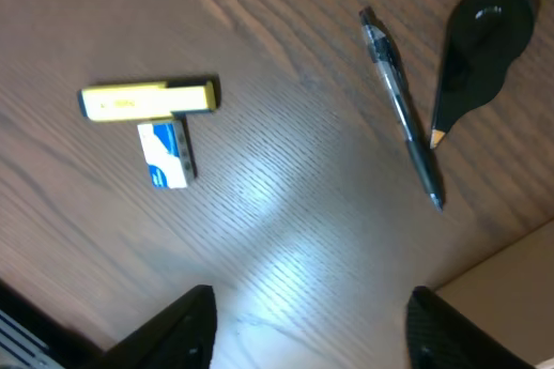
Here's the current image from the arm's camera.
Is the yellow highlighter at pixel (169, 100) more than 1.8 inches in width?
No.
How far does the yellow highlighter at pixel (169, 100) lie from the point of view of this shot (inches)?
10.1 inches.
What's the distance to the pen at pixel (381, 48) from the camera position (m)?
0.221 meters.
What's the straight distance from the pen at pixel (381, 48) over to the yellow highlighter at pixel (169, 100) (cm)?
15.6 centimeters.
